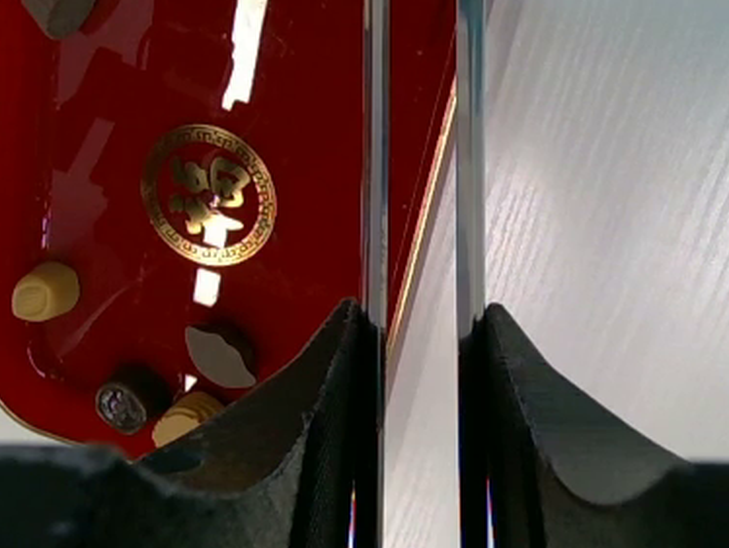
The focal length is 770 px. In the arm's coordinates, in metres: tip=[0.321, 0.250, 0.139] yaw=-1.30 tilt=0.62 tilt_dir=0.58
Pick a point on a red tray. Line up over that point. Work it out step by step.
Red tray: at (90, 114)
Where the gripper would land: (505, 178)
Error right in the picture: about -0.157 m
Error up in the picture: about 0.018 m
Picture right, in the arm's axes = (cos(yaw), sin(yaw)) = (cos(-1.30), sin(-1.30)) = (0.267, -0.964)
Picture up, in the arm's axes = (-sin(yaw), cos(yaw)) = (0.964, 0.267)
Move = error right * picture right + error up * picture up = -0.157 * (0.267, -0.964) + 0.018 * (0.964, 0.267) = (-0.025, 0.156) m
Goal = tip + move = (0.321, 0.250) + (-0.025, 0.156) = (0.296, 0.406) m
Distance to move = sqrt((-0.025)^2 + 0.156^2) = 0.158 m
Lined up before moving (within 0.02 m)? 0.158 >= 0.02, so no
